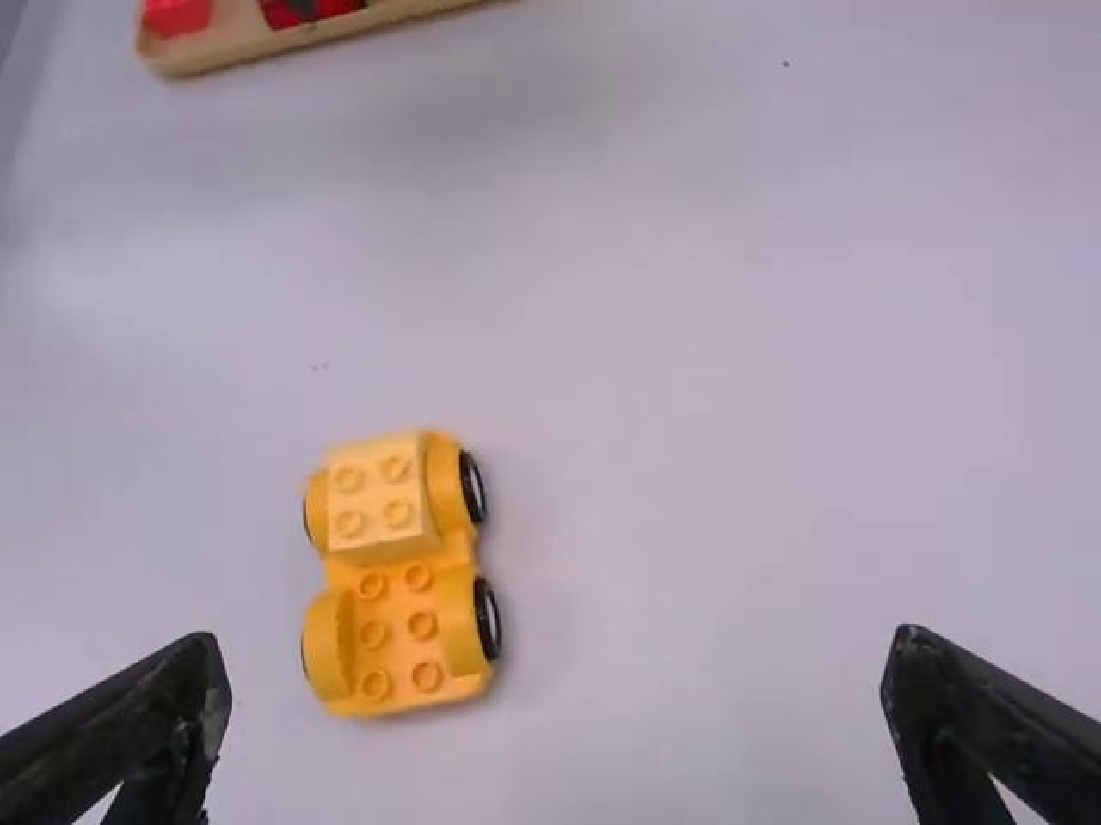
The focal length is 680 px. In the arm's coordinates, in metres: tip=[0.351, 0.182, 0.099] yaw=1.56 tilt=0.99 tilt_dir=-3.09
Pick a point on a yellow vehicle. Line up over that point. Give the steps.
Yellow vehicle: at (403, 628)
Where the gripper would land: (605, 748)
Gap right in the image: about -0.063 m
Gap up in the image: about 0.035 m
Image right, in the arm's axes = (cos(yaw), sin(yaw)) = (cos(1.56), sin(1.56)) = (0.011, 1.000)
Image up, in the arm's axes = (-sin(yaw), cos(yaw)) = (-1.000, 0.011)
Move = gap right * image right + gap up * image up = -0.063 * (0.011, 1.000) + 0.035 * (-1.000, 0.011) = (-0.036, -0.063) m
Target = tip + move = (0.351, 0.182) + (-0.036, -0.063) = (0.315, 0.119) m
Length of the move = sqrt((-0.036)^2 + (-0.063)^2) = 0.073 m
Lined up already (within 0.02 m)? 0.073 >= 0.02, so no
